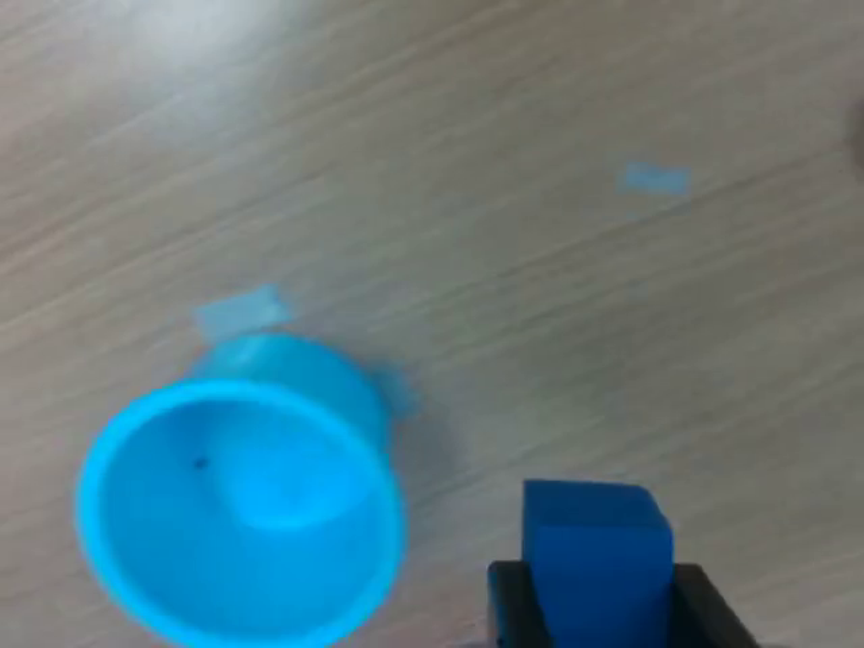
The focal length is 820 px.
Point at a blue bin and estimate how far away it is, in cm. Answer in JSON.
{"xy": [240, 523], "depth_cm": 33.2}
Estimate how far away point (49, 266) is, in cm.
30.8
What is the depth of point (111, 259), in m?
0.307
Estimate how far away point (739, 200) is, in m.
0.297
